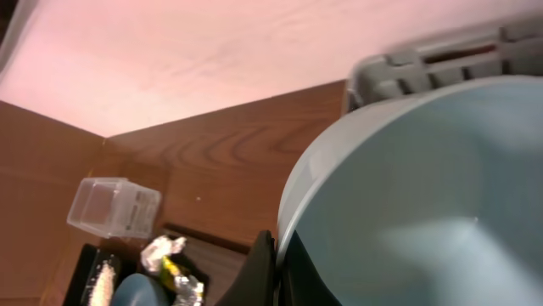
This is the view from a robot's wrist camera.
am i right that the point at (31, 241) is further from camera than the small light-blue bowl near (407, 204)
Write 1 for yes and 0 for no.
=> 1
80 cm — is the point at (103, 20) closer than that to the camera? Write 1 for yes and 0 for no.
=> 1
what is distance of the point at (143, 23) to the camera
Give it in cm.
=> 40.2 cm
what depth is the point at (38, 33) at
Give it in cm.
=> 48.7 cm
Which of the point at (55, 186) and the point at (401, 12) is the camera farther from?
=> the point at (55, 186)
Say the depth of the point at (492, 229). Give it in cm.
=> 13.3 cm
